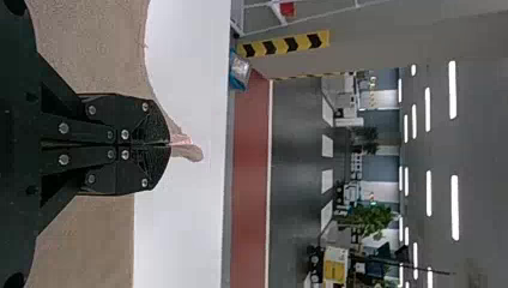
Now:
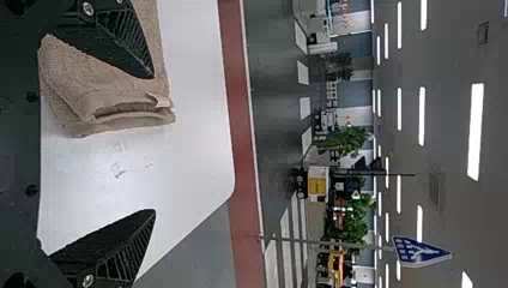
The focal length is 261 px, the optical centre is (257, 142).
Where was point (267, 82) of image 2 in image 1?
[289, 153]
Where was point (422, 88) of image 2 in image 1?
[454, 176]
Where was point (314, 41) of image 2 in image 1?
[341, 115]
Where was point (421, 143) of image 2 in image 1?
[455, 237]
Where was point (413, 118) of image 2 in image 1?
[445, 206]
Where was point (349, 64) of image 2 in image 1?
[375, 138]
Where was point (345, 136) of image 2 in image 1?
[368, 214]
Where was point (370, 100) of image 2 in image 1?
[397, 176]
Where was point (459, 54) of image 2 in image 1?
[495, 150]
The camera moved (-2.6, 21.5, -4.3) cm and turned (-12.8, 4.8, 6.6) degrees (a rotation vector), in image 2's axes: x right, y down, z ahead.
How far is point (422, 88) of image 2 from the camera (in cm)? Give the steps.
Match in image 1: (454, 176)
Lens distortion: small
With the camera's turn undone = (454, 176) rotated by (12.8, -4.8, -6.6) degrees = (422, 97)
Shift in y = 97 - 88 = 9 px, too small to triangulate
Depth ≈ 553.2 cm
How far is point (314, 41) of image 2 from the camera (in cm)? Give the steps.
Match in image 1: (341, 115)
Lens distortion: small
With the camera's turn undone = (341, 115) rotated by (12.8, -4.8, -6.6) degrees = (314, 46)
Shift in y = 46 - 41 = 5 px, too small to triangulate
Depth ≈ 872.4 cm
